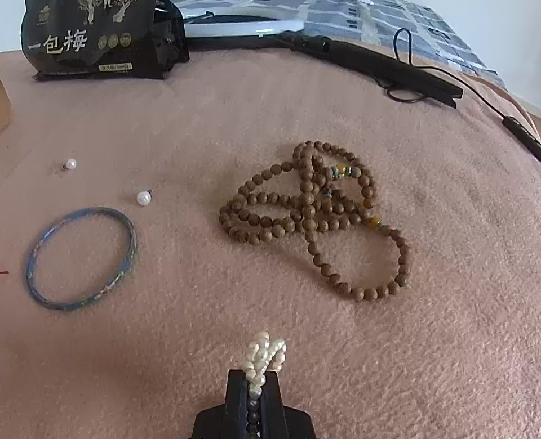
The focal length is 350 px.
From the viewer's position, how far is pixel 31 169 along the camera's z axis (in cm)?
23.6

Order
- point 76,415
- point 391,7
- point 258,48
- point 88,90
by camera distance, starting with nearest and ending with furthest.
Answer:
point 76,415, point 88,90, point 258,48, point 391,7

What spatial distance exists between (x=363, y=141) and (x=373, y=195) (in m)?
0.078

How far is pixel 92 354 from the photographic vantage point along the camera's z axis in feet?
0.448

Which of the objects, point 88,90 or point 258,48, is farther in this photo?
point 258,48

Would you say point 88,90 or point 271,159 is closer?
point 271,159

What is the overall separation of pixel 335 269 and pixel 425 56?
52.9 centimetres

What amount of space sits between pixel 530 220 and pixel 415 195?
0.110m

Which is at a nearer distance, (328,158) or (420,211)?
(420,211)

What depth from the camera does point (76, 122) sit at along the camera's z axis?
286 mm

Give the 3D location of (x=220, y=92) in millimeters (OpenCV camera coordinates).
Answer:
(-45, -125, 319)

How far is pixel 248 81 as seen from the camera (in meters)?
0.339

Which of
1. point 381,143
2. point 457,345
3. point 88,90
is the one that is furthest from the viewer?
point 88,90

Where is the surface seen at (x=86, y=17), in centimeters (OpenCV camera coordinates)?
(-20.8, -25.8, 32.4)

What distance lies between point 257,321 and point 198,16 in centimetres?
58.0

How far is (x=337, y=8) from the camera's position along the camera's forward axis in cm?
76.6

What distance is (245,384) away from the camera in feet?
0.350

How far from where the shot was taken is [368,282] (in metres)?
0.172

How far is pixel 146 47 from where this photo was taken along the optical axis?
32.4 cm

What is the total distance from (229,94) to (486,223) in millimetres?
245

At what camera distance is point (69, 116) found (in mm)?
296

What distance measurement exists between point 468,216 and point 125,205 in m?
0.228

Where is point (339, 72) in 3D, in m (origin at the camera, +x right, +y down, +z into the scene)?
(0.081, -0.175, 0.377)
